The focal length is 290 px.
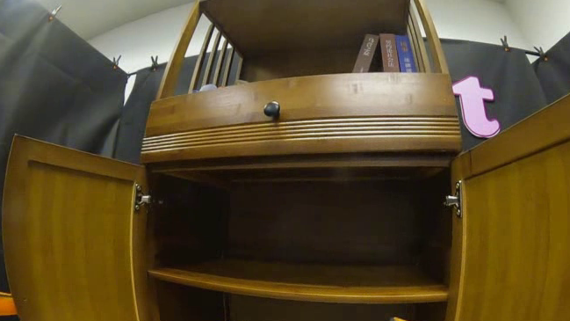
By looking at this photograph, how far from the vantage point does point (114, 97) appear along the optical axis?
1182mm

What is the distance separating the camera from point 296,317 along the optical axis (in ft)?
2.399

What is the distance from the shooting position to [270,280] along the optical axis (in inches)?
18.86

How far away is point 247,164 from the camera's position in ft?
1.465

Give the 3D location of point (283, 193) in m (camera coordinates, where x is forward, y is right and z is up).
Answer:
(0.851, -0.006, -0.115)

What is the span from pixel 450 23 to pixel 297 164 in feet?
6.688

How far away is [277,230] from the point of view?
81.9cm

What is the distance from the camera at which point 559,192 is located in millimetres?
138

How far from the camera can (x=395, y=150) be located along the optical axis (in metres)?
0.374

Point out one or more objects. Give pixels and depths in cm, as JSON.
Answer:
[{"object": "shoe cabinet", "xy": [301, 222], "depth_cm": 80.8}]

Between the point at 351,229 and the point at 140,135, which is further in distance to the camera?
the point at 140,135

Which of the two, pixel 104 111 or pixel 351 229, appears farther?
pixel 104 111

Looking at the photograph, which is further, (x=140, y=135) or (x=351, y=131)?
(x=140, y=135)

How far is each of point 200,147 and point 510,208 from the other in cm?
45.4

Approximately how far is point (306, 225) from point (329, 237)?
0.079m

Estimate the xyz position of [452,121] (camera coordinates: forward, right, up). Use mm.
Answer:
(365, 247, 73)

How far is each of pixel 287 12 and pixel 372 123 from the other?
597mm

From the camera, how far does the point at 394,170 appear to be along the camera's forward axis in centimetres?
43.1
